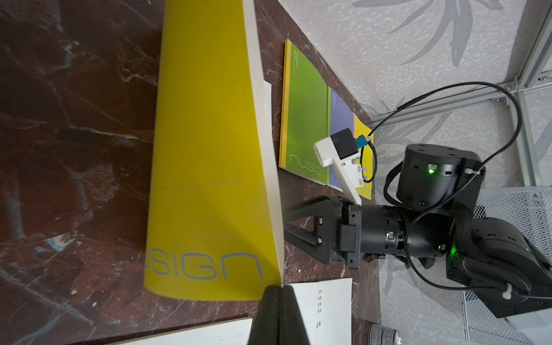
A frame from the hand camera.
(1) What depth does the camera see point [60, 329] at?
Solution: 13.5 cm from the camera.
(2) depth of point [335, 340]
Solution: It's roughly 39.9 cm from the lens.
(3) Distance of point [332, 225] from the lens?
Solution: Estimated at 23.1 cm.
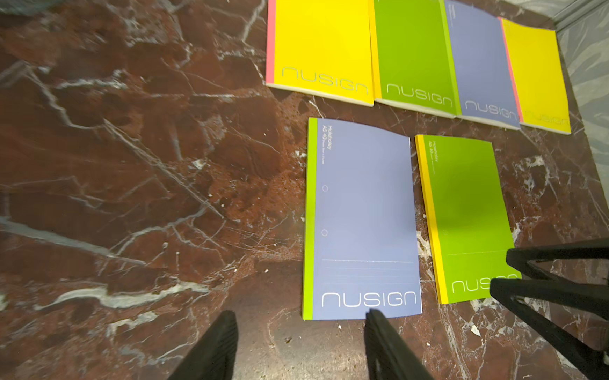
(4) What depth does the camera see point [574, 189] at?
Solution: 44.0 cm from the camera.
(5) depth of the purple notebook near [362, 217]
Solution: It's roughly 28.5 cm from the lens.
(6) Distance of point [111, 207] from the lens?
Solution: Estimated at 20.7 cm.
